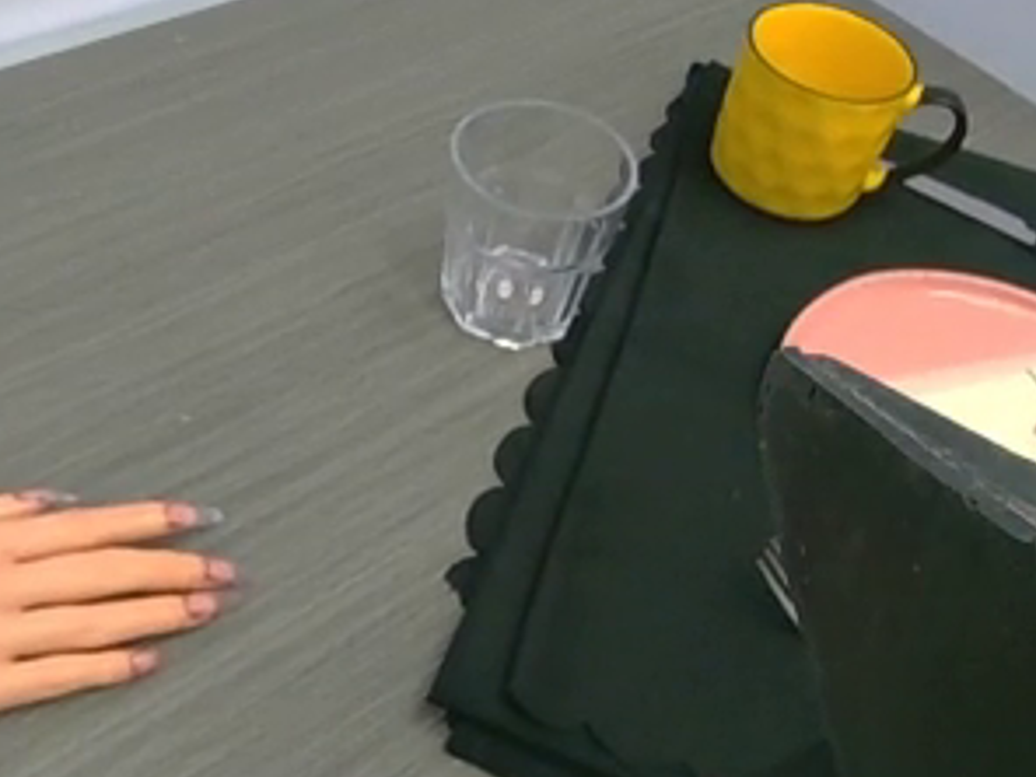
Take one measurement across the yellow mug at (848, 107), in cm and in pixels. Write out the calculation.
True size ~ 10.8 cm
Endpoints: (808, 219), (878, 25)
Size in the image = sqrt((878 - 808)**2 + (219 - 25)**2) = 206 px
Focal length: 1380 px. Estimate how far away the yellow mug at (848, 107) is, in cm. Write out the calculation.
Depth = focal length * true size / size in the image = 1380 * 10.8 / 206 = 72.3 cm
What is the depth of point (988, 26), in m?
0.902
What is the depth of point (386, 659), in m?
0.509
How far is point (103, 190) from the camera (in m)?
0.684
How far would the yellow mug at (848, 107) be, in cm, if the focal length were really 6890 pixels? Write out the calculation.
Depth = focal length * true size / size in the image = 6890 * 10.8 / 206 = 361.2 cm
